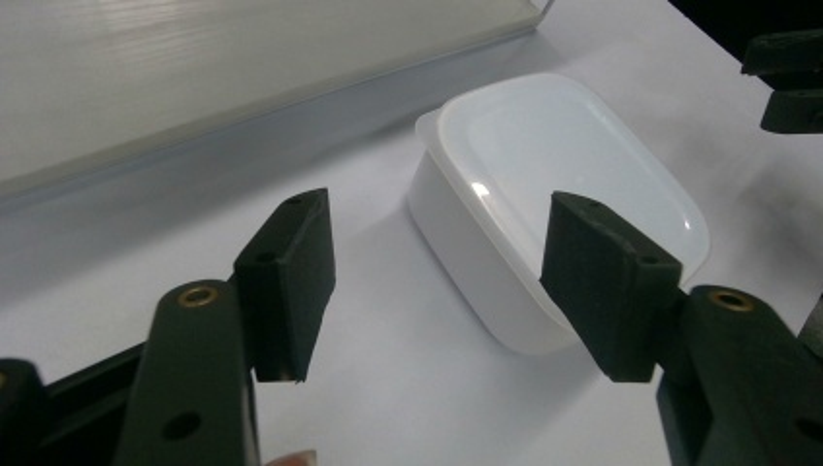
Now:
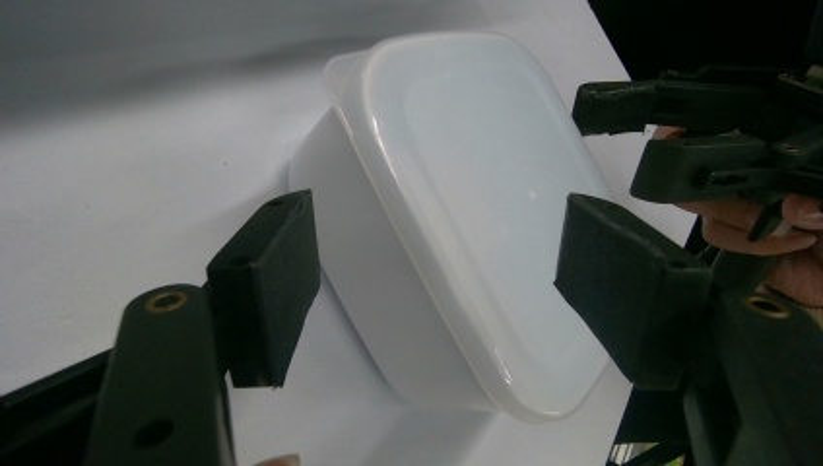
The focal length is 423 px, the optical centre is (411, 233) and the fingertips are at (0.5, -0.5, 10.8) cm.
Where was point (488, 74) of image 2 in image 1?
[538, 103]
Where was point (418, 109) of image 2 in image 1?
[480, 136]
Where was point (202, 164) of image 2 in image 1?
[355, 199]
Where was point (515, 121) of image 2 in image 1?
[566, 132]
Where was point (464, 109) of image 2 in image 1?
[519, 130]
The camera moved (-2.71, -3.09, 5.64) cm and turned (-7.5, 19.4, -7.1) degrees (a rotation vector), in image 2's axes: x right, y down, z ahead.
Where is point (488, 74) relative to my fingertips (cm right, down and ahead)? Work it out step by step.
In image 1: (538, 103)
Lens distortion: small
Without the rotation = (538, 103) rotated by (7.5, -19.4, 7.1) degrees = (412, 56)
Disparity in x = 412 − 488 = -76 px
Pixels from centre = 412 − 411 = 1 px
Depth = (focal length × move right − pixels from centre × move ahead) / disparity = (423 × (-2.71) − 1 × 5.64) / (-76) = (-1146.33 − 5.64) / (-76) = -1151.97 / (-76) = 15.2 cm
Right of the camera = (x − centre x) × depth / focal length = (488 − 411) × 15.2 / 423 = 2.8 cm
Down from the camera = (y − centre y) × depth / focal length = (74 − 233) × 15.2 / 423 = -5.7 cm
From the fingertips = (right, down, depth) − fingertips = (2.8, -5.7, 15.2) − (0.5, -0.5, 10.8) = (2.3, -5.2, 4.4) cm
Between the fingers? no
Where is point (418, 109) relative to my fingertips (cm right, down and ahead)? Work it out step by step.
In image 1: (480, 136)
Lens distortion: small
Without the rotation = (480, 136) rotated by (7.5, -19.4, 7.1) degrees = (351, 76)
Disparity in x = 351 − 418 = -67 px
Pixels from centre = 351 − 411 = -60 px
Depth = (focal length × move right − pixels from centre × move ahead) / disparity = (423 × (-2.71) − (-60) × 5.64) / (-67) = (-1146.33 − (-338.4)) / (-67) = -807.93 / (-67) = 12.1 cm
Right of the camera = (x − centre x) × depth / focal length = (418 − 411) × 12.1 / 423 = 0.2 cm
Down from the camera = (y − centre y) × depth / focal length = (109 − 233) × 12.1 / 423 = -3.5 cm
From the fingertips = (right, down, depth) − fingertips = (0.2, -3.5, 12.1) − (0.5, -0.5, 10.8) = (-0.3, -3.0, 1.3) cm
Between the fingers? no
